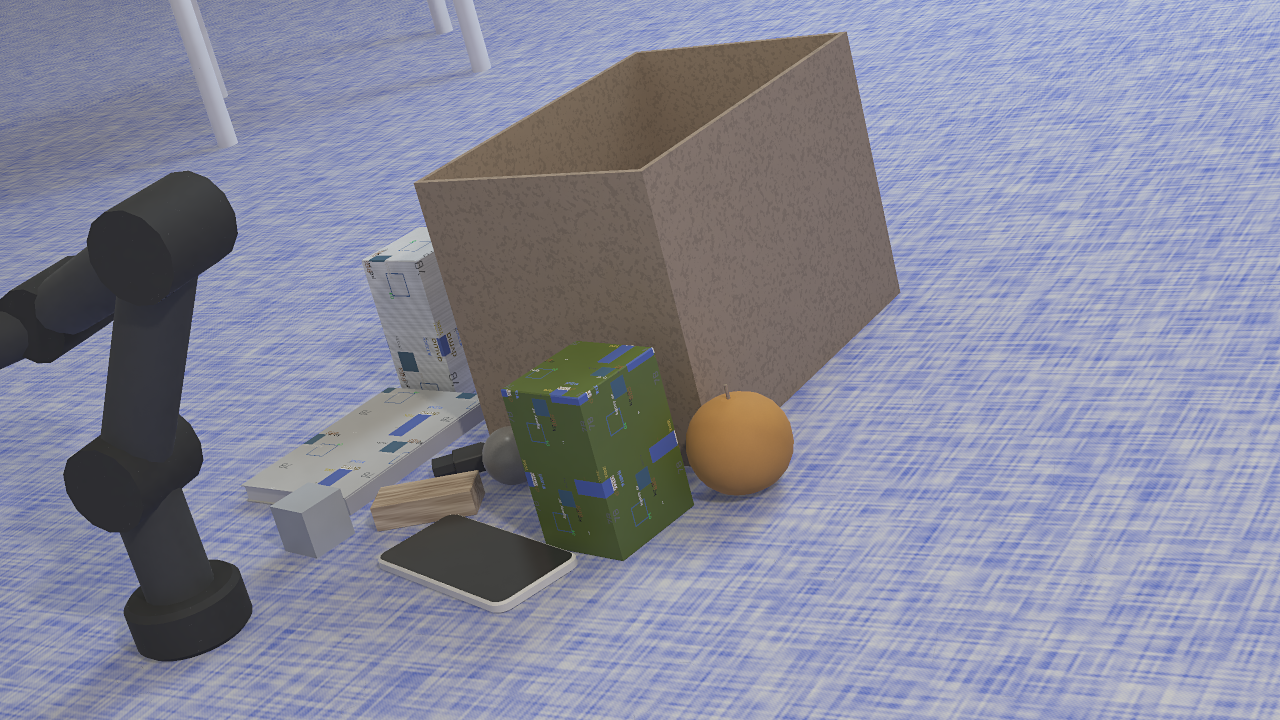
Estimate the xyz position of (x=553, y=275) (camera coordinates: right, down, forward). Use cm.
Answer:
(-6.0, -5.9, 130.6)

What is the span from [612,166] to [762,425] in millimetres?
380

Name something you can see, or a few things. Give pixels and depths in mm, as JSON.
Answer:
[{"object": "phone", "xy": [478, 563], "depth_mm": 1238}, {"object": "ball", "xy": [503, 457], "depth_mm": 1335}]

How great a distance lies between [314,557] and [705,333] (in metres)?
0.320

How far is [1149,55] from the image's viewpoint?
6.466 ft

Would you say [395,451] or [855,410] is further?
[395,451]

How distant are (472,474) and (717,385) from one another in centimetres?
19.0

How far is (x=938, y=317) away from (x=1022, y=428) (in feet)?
0.740

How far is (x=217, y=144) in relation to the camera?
2.699 m

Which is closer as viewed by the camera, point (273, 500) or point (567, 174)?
point (567, 174)

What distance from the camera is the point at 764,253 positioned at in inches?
53.16

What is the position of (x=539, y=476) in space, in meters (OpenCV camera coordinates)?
(-0.066, 0.076, 1.225)

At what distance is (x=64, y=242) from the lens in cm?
237.7

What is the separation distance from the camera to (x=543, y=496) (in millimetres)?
1232

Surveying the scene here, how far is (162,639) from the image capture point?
4.013 ft

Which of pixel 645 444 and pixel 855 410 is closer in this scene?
pixel 645 444

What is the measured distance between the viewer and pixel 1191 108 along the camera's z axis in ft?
5.825

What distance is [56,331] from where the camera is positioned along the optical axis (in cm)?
138.4
